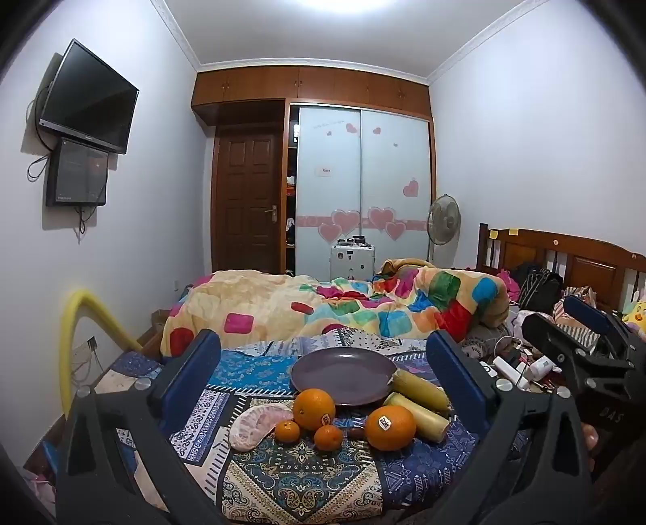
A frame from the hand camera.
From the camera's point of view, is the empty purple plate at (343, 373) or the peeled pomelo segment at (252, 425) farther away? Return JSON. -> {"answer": "empty purple plate"}
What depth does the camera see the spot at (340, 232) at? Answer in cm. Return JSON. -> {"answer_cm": 235.0}
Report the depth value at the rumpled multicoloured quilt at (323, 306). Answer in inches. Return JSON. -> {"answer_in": 33.1}
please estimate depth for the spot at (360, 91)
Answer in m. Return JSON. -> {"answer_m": 2.113}
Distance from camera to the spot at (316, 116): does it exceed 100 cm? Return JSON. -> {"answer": true}
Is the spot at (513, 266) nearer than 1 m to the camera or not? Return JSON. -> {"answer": false}
